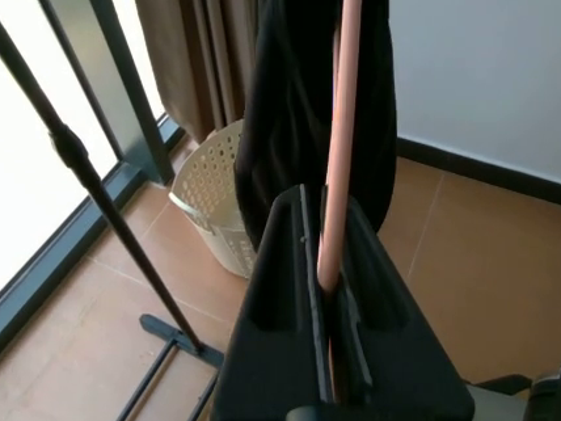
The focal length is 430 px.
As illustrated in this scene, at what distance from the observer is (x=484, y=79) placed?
4.086 feet

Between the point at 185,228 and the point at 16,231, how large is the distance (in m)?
0.518

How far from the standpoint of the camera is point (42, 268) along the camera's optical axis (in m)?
1.364

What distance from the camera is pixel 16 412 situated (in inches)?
45.52

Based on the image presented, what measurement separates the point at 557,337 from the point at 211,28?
131.6 centimetres

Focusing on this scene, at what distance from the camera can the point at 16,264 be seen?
136.1 centimetres

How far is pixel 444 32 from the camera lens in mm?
1194

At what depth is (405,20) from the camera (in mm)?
1217

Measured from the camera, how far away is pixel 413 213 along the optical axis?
4.774ft

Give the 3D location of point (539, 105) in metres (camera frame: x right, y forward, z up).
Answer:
(0.748, 1.228, 0.303)

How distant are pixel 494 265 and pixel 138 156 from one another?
1.231 meters

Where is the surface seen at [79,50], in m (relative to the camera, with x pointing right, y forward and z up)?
(-0.556, 1.191, 0.443)

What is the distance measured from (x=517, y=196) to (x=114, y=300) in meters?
1.376

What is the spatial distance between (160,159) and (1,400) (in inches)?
33.95

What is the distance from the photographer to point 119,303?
4.365 ft

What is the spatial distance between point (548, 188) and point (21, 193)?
1.677 m

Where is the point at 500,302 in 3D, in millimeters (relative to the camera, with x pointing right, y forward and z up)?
(639, 1228, -268)

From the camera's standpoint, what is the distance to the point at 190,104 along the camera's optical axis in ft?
4.909
